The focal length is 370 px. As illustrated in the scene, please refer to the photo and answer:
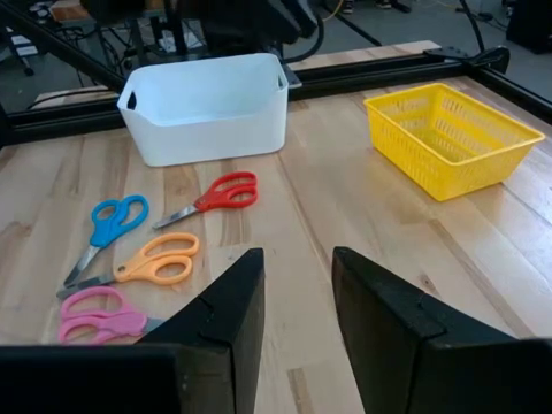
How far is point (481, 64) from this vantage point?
59.5 cm

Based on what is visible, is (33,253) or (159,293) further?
(33,253)

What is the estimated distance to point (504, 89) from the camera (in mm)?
550

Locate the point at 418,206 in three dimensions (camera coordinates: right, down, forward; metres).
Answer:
(0.142, -0.001, 0.378)

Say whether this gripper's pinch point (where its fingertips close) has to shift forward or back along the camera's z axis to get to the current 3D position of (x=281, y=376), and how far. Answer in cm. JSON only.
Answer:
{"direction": "forward", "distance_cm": 14.5}

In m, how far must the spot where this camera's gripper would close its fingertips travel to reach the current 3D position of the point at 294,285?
0.207

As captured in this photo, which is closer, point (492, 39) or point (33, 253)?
point (33, 253)

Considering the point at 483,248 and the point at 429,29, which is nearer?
the point at 483,248

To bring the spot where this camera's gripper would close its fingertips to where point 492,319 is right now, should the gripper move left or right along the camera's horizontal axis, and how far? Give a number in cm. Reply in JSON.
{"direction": "right", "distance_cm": 15.1}

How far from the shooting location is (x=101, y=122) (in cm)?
53.7

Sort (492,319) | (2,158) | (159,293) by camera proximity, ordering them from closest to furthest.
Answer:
(492,319), (159,293), (2,158)

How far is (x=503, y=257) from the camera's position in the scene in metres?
0.321

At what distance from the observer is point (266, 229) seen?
364mm

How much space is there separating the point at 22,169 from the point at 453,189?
1.676ft

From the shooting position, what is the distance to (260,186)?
1.366 ft

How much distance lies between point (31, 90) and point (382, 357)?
3.297 m

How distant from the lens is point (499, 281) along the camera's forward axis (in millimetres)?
303

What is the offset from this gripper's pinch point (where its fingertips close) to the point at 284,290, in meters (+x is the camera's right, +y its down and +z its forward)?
(-0.002, 0.051, 0.199)

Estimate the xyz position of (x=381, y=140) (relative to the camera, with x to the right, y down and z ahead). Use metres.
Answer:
(0.122, -0.077, 0.437)

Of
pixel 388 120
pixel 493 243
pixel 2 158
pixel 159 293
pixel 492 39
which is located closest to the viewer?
pixel 159 293

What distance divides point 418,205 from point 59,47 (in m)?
0.479

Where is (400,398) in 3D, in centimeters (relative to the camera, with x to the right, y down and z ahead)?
(2.3, 3.6, 7.0)

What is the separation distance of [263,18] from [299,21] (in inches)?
1.02

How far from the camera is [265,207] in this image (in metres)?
0.390

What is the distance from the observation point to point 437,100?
0.466 meters

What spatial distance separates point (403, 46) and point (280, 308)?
617 mm
